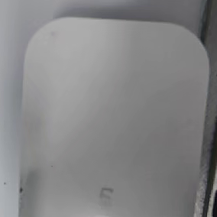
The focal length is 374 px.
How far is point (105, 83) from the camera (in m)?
0.135
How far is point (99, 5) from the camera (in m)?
0.153
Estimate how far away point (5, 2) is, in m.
0.158
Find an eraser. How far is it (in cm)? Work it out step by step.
Location: (113, 177)
Edge pixels: (22, 176), (197, 181)
Span in the image = √((197 − 22)² + (181 − 176)²) = 175 px
True span ≈ 6.4 cm
Distance = focal length × true span / span in the image = 374 × 6.4 / 175 = 13.7 cm
